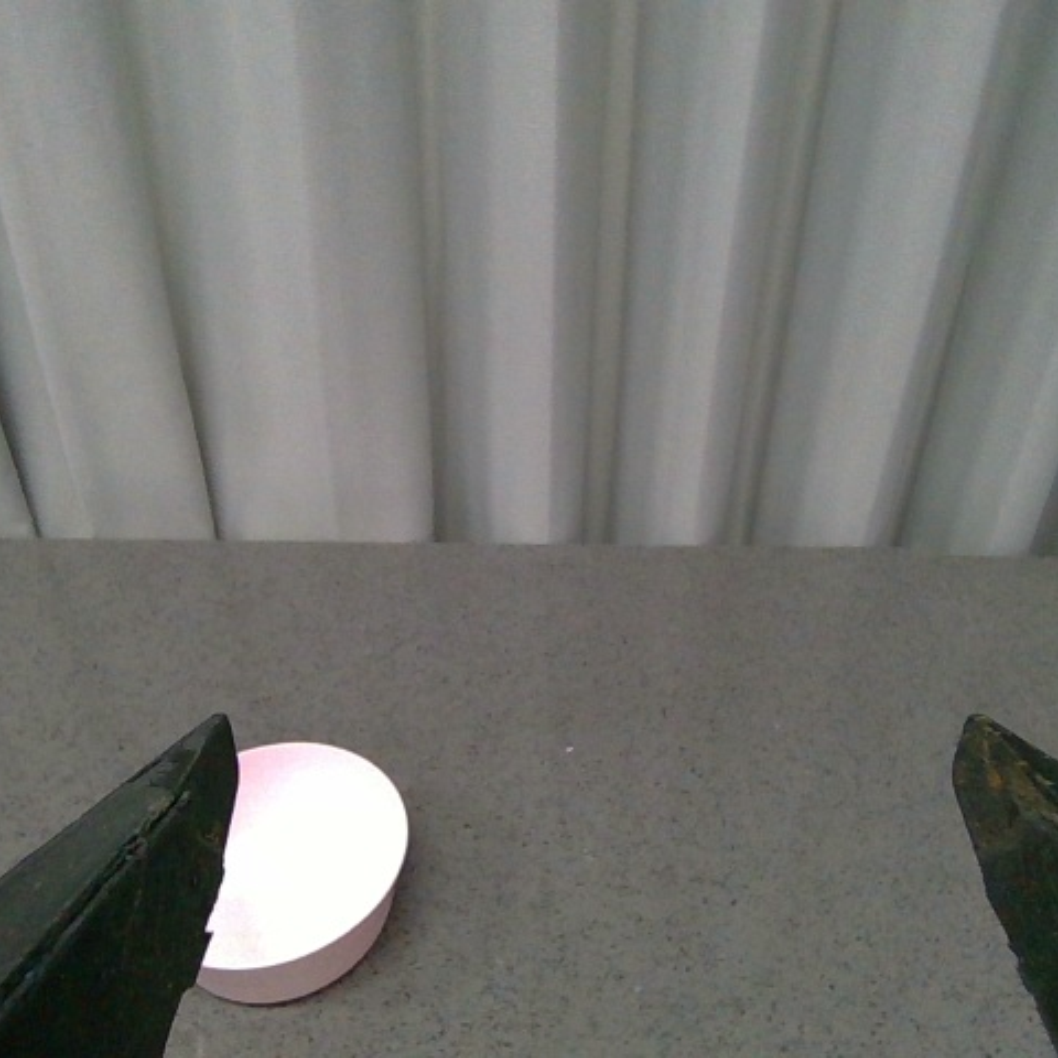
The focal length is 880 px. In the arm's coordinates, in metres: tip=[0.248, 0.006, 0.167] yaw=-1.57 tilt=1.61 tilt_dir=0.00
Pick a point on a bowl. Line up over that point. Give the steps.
Bowl: at (320, 847)
Going straight down, the gripper lands: below the image
Error right in the image ≈ -0.106 m
Error up in the image ≈ 0.240 m
Image right, in the arm's axes = (cos(yaw), sin(yaw)) = (cos(-1.57), sin(-1.57)) = (0.001, -1.000)
Image up, in the arm's axes = (-sin(yaw), cos(yaw)) = (1.000, 0.001)
Move = error right · image right + error up · image up = -0.106 · (0.001, -1.000) + 0.240 · (1.000, 0.001) = (0.240, 0.106) m
Goal = tip + move = (0.248, 0.006) + (0.240, 0.106) = (0.488, 0.112) m
Length of the move = √(0.240² + 0.106²) = 0.262 m
Lined up before moving (within 0.02 m)? 0.262 ≥ 0.02, so no
